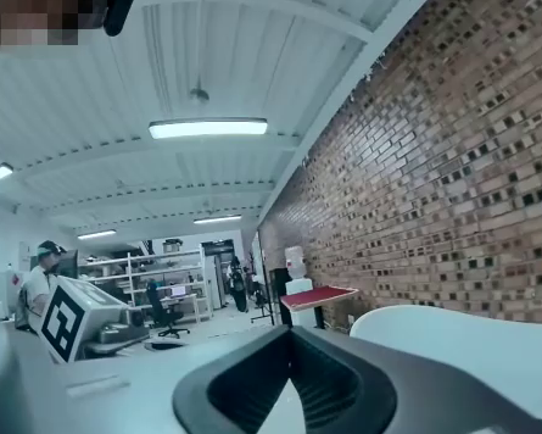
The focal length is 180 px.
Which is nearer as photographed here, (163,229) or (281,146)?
(281,146)

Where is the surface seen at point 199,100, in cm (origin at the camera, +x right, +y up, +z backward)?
(-62.5, 100.5, -144.6)

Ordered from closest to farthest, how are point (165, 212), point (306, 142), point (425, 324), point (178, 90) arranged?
point (425, 324) < point (178, 90) < point (306, 142) < point (165, 212)

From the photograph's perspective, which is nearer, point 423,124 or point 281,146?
point 423,124

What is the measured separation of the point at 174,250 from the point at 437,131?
205.81 inches

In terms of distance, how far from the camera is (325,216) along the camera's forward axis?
6.640ft

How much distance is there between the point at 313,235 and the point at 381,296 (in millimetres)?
1209

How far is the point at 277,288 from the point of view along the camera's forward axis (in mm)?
2633

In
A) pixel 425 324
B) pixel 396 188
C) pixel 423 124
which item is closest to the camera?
pixel 425 324

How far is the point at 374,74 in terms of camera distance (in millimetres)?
1144

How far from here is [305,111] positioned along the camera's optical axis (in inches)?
86.05

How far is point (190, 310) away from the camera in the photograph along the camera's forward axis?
13.092 feet

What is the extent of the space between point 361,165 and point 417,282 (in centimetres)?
100.9

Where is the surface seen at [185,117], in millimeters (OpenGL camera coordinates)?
(-1012, 1181, -2010)

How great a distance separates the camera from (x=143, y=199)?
3.36 m

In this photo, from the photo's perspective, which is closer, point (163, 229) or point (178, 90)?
point (178, 90)

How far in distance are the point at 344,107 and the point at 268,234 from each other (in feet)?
11.32

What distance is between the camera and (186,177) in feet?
10.74

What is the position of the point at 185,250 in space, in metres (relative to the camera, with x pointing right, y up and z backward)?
(-2.230, -0.832, -4.573)

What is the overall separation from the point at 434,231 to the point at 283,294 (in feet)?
7.28

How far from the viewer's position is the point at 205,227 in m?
4.77

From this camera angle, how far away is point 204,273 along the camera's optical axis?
4340 millimetres

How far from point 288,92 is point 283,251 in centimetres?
269.0
